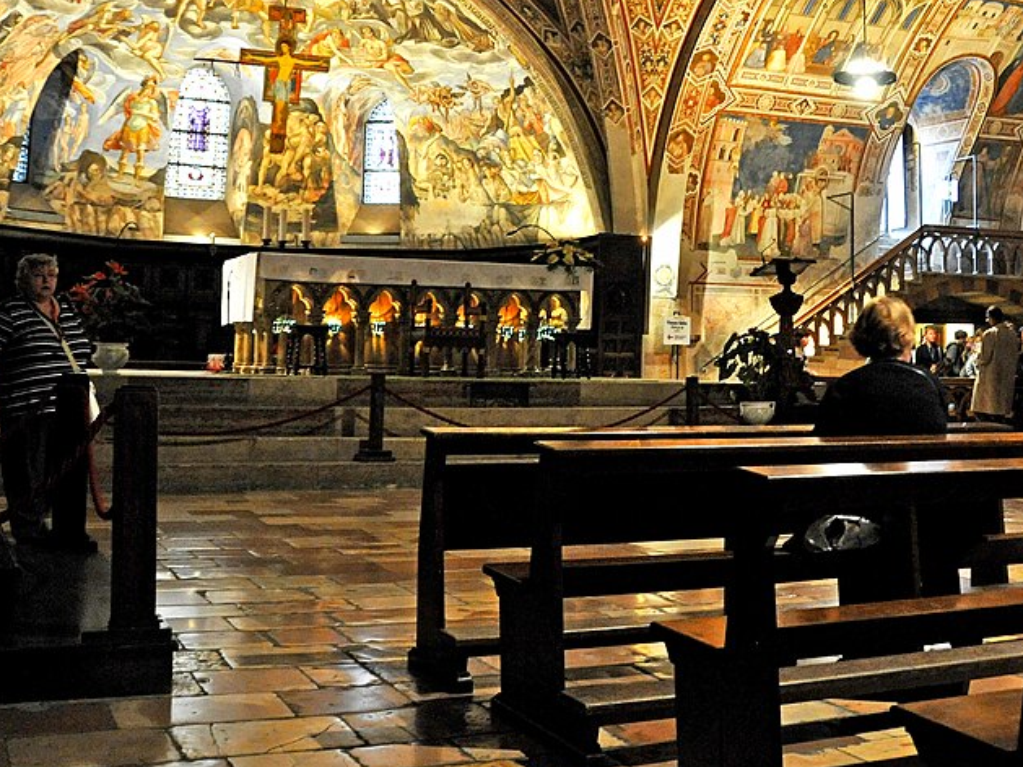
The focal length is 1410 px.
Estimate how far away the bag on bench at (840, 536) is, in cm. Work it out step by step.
Edges: (800, 536), (880, 530)
Actual size ≈ 23.9 cm
Size in the image = √((880 − 800)² + (536 − 530)²) = 80 px
Depth = focal length × actual size ÷ size in the image = 1410 × 23.9 ÷ 80 = 421.2 cm
